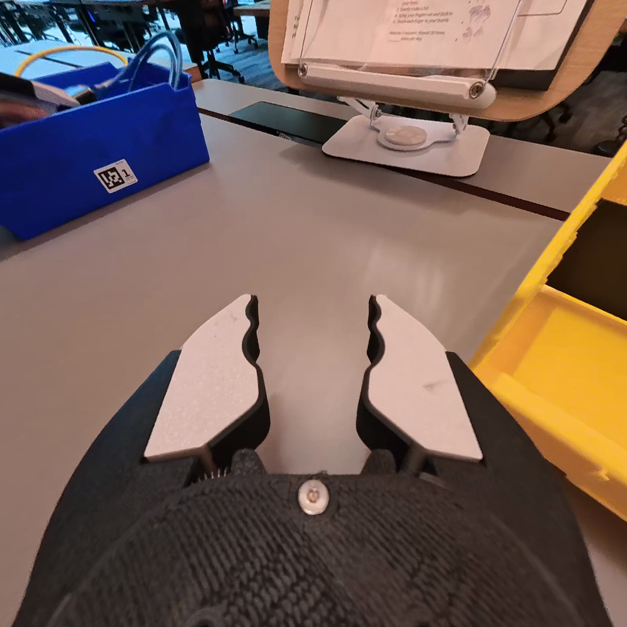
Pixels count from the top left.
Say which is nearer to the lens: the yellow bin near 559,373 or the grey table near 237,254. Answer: The yellow bin is nearer the lens.
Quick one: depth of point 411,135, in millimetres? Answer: I'd say 402 mm.
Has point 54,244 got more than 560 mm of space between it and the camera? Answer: No
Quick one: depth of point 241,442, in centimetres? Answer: About 6.9 cm.
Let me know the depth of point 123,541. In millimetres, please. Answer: Maybe 44 mm.
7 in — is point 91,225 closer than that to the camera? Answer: No
